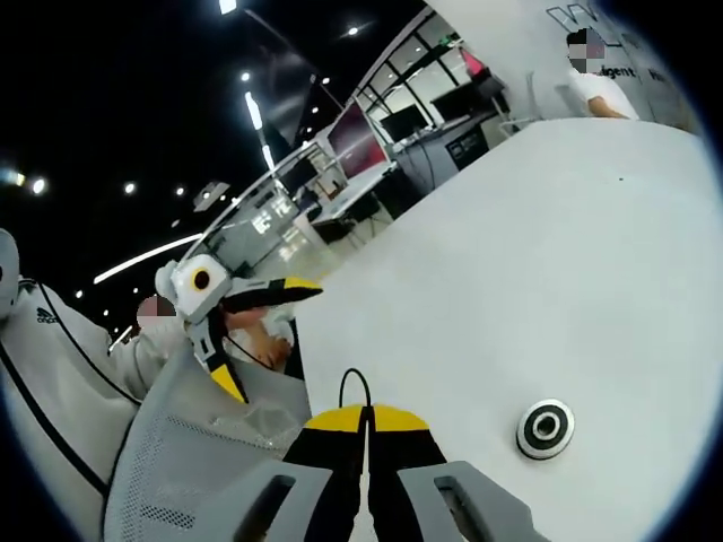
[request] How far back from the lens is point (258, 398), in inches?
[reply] approx. 11.0 in
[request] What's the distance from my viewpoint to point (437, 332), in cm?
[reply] approx. 24.8 cm
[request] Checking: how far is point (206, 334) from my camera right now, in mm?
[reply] approx. 228 mm
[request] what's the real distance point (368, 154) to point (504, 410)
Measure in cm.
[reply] approx. 72.6 cm
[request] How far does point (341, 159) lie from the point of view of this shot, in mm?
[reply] approx. 831 mm
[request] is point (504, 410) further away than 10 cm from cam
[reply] yes
